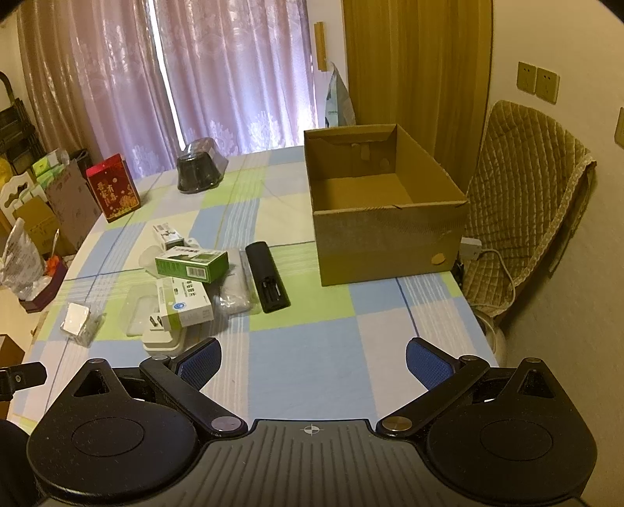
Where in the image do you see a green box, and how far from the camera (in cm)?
<191, 265>, 41.0 centimeters
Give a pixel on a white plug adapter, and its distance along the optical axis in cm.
<161, 335>, 35.5 centimeters
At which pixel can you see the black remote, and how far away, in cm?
<266, 277>, 44.3 centimeters
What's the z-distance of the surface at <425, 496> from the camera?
~3.6 centimeters
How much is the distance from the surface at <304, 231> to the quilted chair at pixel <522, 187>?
~62.2 centimeters
